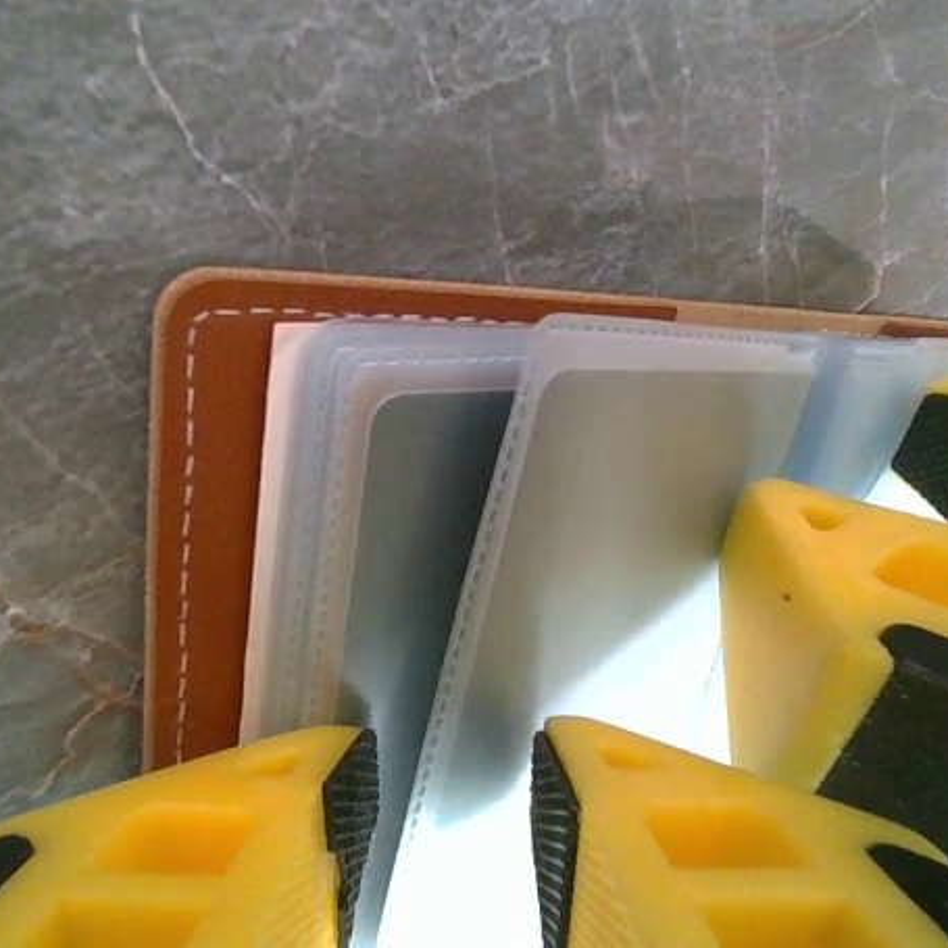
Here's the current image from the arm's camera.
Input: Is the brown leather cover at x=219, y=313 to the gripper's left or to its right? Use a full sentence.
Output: To grasp the brown leather cover, the jaws have to slide left.
